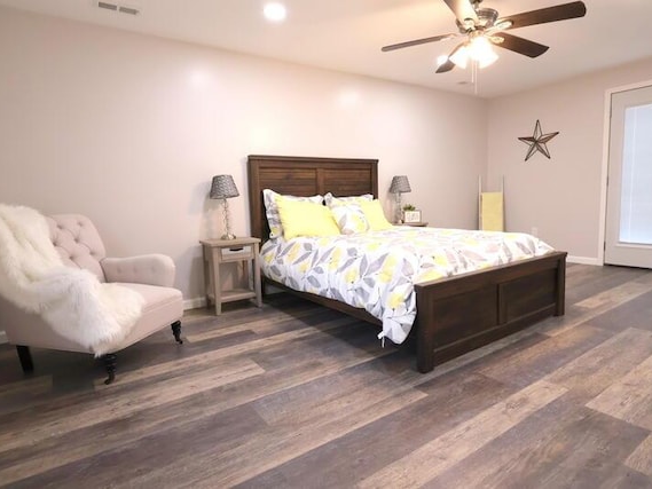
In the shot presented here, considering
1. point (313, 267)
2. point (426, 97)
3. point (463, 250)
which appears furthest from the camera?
point (426, 97)

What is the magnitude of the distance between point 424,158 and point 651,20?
105 inches

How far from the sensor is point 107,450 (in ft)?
5.63

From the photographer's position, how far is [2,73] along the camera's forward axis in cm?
298

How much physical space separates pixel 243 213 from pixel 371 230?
1.33 metres

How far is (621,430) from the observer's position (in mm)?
1699

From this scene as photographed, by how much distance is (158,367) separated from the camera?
253cm

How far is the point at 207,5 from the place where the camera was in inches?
116

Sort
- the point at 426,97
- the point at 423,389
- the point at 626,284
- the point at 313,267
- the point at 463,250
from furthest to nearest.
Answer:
1. the point at 426,97
2. the point at 626,284
3. the point at 313,267
4. the point at 463,250
5. the point at 423,389

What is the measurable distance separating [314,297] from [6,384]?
79.9 inches

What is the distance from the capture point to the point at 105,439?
1796 mm

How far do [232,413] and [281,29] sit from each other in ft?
9.95

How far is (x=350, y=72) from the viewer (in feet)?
15.1

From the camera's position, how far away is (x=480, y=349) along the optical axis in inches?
103

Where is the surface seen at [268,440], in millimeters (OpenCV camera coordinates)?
(-251, 863, 1741)

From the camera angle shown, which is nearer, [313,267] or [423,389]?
[423,389]

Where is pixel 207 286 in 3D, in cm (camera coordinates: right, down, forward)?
(-114, 41, 386)

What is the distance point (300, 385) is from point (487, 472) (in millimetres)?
1066

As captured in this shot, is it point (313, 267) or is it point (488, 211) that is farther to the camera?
point (488, 211)

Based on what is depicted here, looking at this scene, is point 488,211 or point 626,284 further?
point 488,211

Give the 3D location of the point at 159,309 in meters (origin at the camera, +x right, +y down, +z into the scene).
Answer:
(-1.07, 0.42, 2.58)

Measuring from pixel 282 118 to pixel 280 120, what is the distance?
0.12 ft

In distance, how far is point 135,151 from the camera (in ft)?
11.4
